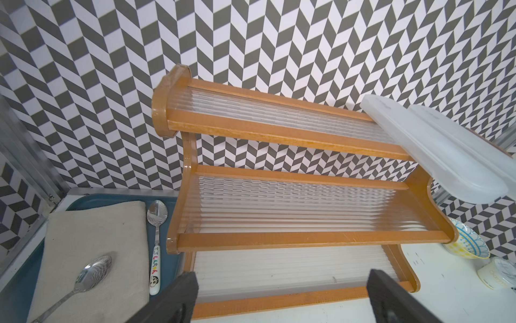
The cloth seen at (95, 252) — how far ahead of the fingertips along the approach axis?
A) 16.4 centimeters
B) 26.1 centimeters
A) 16.4 centimeters
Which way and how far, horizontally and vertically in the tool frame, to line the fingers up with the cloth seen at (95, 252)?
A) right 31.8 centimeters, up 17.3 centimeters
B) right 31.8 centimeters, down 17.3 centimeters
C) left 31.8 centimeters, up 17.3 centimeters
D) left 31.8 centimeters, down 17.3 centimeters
D) left 31.8 centimeters, down 17.3 centimeters
